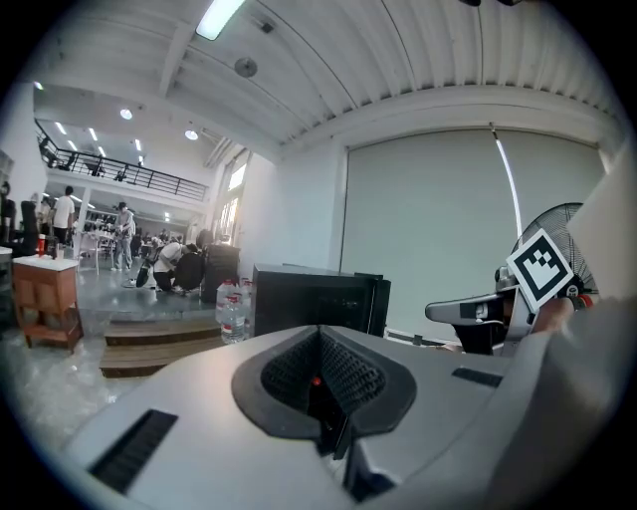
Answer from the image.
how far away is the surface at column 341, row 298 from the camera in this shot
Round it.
2ft
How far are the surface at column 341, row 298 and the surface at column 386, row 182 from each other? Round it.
5ft
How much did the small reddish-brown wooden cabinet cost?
Can't tell from the photo.
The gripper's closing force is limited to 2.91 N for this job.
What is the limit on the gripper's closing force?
2.91 N
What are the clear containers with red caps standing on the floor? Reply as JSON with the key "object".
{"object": "plastic bottles"}
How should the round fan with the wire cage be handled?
Switch it off before moving it, and keep fingers and gripper parts out of the cage.
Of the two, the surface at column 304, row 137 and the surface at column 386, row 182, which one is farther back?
the surface at column 304, row 137
